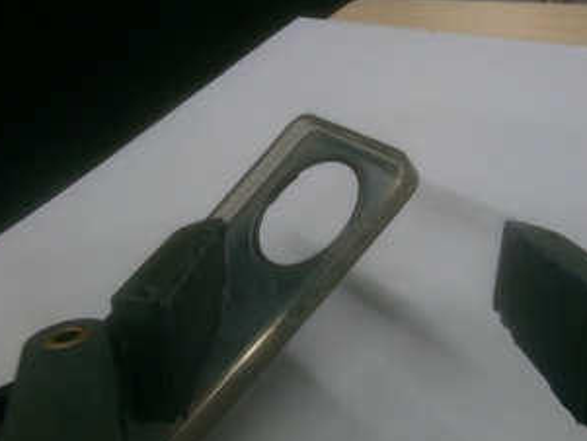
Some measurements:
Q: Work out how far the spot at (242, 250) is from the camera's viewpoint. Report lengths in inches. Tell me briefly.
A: The estimated depth of the spot at (242, 250) from the camera is 6.8in.
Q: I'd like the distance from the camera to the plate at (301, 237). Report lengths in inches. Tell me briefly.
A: Relative to the camera, the plate at (301, 237) sits at a depth of 10.5in.
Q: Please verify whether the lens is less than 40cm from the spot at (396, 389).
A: Yes
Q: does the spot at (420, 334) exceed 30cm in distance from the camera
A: No
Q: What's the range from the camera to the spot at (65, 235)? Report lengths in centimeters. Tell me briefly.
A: Seen from the camera, the spot at (65, 235) lies at a depth of 36.8cm.
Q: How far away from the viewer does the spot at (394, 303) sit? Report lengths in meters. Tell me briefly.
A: The z-distance from the camera to the spot at (394, 303) is 0.211m.
